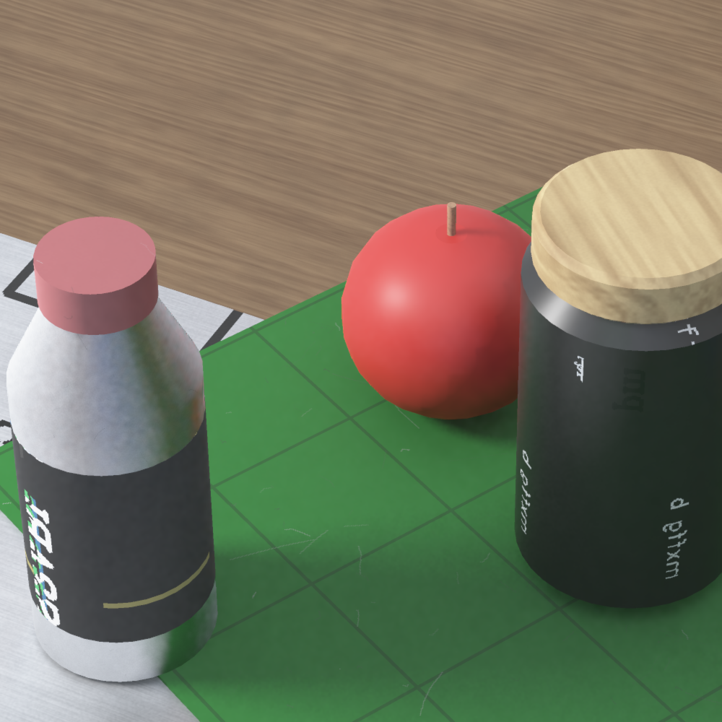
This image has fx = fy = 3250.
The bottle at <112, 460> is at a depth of 80.8 cm.
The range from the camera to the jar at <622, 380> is 81.7 cm.
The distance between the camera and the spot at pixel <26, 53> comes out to 268.8 cm.
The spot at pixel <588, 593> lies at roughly 87.0 cm from the camera.
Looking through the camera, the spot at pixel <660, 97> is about 263.2 cm away.
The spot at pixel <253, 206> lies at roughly 253.3 cm from the camera.
